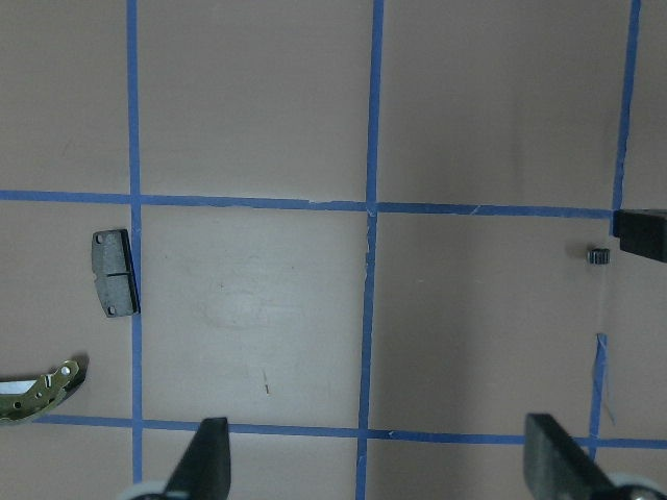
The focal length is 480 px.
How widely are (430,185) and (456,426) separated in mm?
253

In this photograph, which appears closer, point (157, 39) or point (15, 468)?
point (157, 39)

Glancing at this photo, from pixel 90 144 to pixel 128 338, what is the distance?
0.202 m

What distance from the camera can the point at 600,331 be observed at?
19.39 inches

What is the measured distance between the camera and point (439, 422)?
507 millimetres

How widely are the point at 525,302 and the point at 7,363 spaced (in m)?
0.546

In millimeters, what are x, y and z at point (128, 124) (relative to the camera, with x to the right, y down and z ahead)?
(-209, -124, 480)

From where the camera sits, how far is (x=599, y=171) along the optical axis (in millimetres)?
475

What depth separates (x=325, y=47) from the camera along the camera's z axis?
46.7 centimetres

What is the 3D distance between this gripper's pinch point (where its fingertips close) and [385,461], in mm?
392

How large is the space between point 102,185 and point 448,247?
0.355 meters

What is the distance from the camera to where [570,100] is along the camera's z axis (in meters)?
0.468

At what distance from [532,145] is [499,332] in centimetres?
19.1

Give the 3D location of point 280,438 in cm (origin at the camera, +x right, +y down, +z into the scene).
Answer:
(-6.1, 20.1, 51.2)

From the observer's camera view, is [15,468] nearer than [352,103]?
No

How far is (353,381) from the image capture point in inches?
19.84

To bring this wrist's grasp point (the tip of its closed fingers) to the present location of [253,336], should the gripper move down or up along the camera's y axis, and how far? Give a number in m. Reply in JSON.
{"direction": "down", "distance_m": 0.033}

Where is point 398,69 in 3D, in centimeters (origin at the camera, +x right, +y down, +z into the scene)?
(5.9, -17.5, 46.8)

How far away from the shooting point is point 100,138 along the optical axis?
0.482 meters

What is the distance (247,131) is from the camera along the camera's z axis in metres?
0.478

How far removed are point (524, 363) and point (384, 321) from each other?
0.498 feet

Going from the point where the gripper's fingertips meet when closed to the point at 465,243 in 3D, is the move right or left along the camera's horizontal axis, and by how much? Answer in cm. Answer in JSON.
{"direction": "right", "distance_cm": 11.6}

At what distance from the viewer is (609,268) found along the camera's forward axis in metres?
0.485

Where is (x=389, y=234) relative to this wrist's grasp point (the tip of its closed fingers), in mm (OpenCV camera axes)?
(40, -73, 326)
